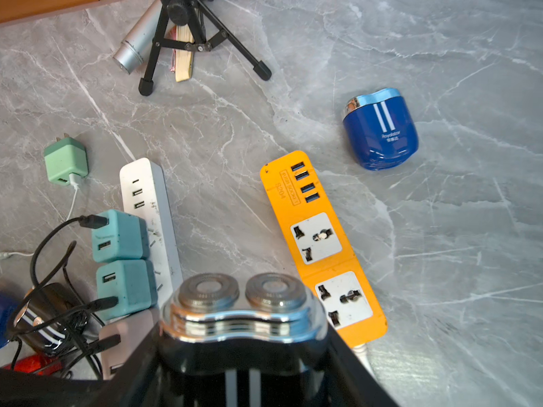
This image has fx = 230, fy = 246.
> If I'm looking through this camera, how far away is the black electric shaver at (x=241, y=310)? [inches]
Around 2.5 inches.
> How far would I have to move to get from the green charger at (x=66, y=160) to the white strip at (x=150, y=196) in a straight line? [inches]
Around 5.2 inches.
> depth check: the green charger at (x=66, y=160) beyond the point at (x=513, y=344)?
Yes.
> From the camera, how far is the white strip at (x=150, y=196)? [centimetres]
Around 23.1 centimetres.
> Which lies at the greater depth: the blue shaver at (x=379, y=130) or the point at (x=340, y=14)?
The point at (x=340, y=14).
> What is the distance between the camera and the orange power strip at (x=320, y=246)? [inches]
Around 8.0 inches.
